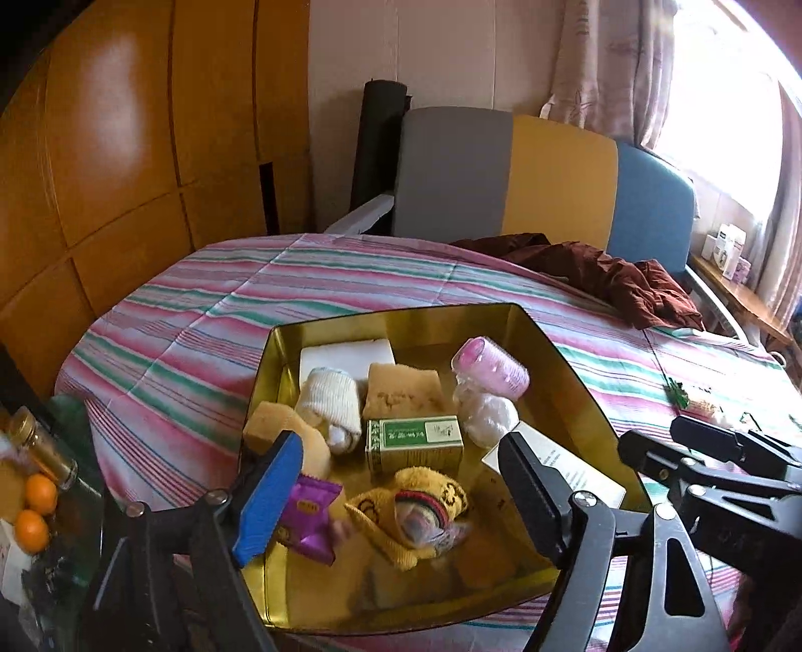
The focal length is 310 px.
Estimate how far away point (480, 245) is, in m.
0.719
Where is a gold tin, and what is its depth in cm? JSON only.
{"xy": [357, 596], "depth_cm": 15.7}
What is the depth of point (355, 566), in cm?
17.5
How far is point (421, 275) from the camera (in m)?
0.486
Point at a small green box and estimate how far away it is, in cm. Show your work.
Pixel: (430, 442)
Edge pixels: (365, 446), (462, 444)
Size in pixels = √((462 − 365)² + (446 − 444)²) = 97 px
Actual size ≈ 7.1 cm
Depth = focal length × actual size ÷ size in pixels = 310 × 7.1 ÷ 97 = 22.7 cm
